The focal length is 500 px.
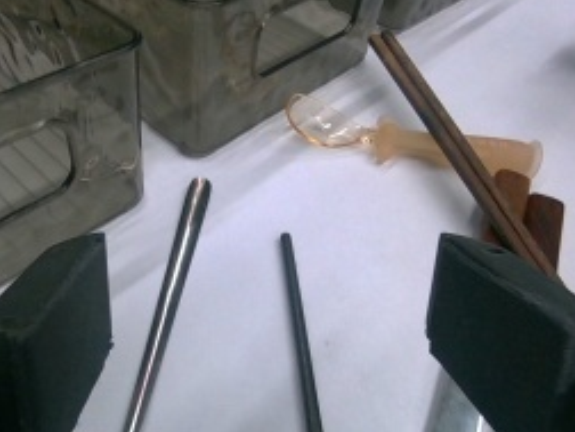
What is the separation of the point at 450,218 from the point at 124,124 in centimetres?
15.5

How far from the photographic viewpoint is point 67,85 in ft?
0.484

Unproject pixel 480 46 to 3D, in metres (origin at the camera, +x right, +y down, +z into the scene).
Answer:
(0.131, -0.116, 0.362)

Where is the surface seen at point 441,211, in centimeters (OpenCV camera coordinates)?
(7.2, -0.2, 24.5)

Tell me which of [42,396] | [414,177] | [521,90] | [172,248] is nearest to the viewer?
[42,396]

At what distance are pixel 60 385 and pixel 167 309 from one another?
11.1 centimetres

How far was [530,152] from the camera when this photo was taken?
0.850 ft

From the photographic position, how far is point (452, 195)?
0.254 meters

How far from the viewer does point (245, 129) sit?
25.5 centimetres

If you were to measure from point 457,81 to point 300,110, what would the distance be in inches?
4.47

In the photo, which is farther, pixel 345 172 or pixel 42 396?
pixel 345 172

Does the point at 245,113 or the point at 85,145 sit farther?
the point at 245,113

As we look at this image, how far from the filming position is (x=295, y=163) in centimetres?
25.0

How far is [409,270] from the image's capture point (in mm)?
218

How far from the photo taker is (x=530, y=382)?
0.255 feet

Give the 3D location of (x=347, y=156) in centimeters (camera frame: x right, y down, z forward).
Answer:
(3.0, -3.0, 26.0)

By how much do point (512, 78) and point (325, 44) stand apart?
143 mm

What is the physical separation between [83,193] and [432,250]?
0.494 feet

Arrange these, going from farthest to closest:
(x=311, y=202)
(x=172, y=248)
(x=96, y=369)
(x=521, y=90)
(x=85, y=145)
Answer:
(x=521, y=90) > (x=311, y=202) > (x=172, y=248) > (x=85, y=145) > (x=96, y=369)

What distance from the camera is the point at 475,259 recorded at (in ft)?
0.303

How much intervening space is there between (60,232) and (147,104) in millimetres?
84

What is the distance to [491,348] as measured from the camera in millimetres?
86

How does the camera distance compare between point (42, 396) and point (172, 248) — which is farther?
point (172, 248)
